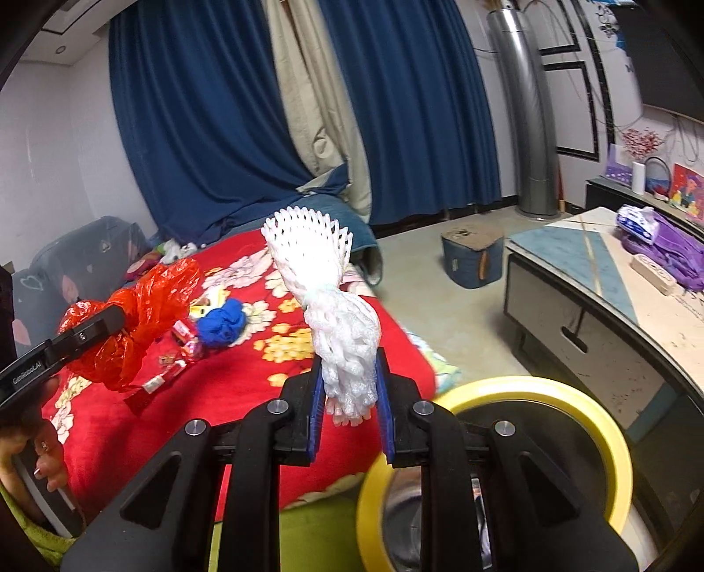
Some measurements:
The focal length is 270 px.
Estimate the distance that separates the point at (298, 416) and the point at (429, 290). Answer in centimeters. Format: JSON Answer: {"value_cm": 132}
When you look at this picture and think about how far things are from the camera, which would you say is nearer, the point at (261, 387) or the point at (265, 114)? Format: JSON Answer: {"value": "point at (261, 387)"}
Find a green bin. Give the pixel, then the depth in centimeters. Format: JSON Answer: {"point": null, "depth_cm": null}
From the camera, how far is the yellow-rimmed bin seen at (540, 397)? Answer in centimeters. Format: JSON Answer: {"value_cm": 22}
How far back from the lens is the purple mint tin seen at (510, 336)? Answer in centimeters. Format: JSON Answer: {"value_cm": null}
